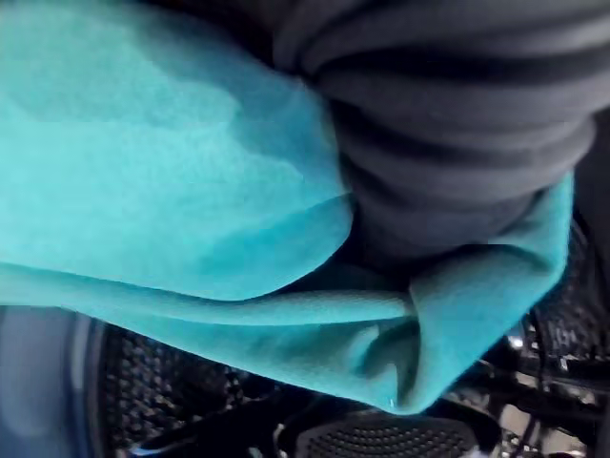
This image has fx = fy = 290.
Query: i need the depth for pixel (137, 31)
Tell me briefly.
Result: 7.1 cm or so.
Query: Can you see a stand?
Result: no
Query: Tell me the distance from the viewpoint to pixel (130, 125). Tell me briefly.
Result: Approximately 7.9 cm.
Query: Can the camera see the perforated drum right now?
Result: yes
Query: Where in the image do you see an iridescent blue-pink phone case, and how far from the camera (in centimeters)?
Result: I can't see the iridescent blue-pink phone case here.
